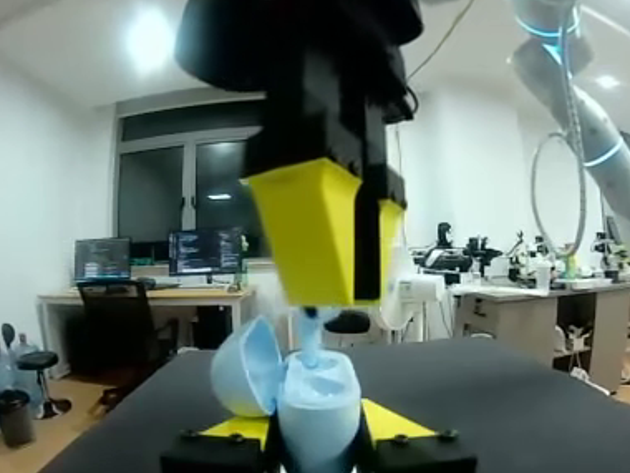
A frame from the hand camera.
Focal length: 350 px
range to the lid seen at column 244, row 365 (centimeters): 9
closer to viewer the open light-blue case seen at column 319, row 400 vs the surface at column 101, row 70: open light-blue case seen at column 319, row 400
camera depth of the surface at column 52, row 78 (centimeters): 197
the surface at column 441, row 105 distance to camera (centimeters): 276
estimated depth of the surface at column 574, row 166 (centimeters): 275
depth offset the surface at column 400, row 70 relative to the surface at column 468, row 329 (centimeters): -153
